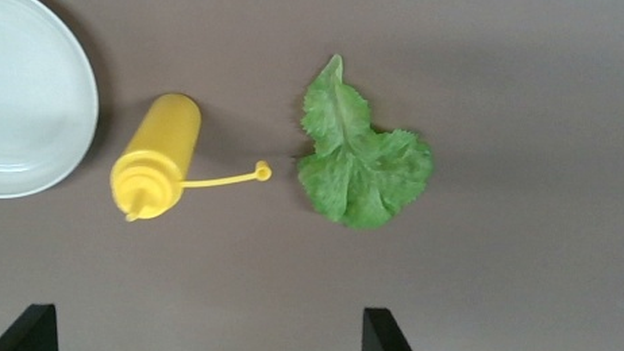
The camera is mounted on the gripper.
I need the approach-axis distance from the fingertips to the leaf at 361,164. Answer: approximately 12.3in
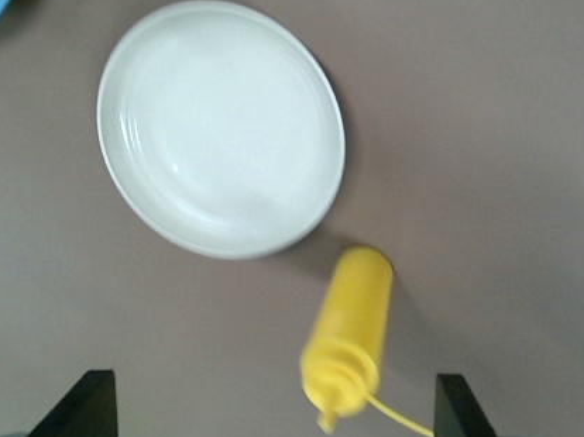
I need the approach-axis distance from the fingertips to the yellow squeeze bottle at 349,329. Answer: approximately 7.0in
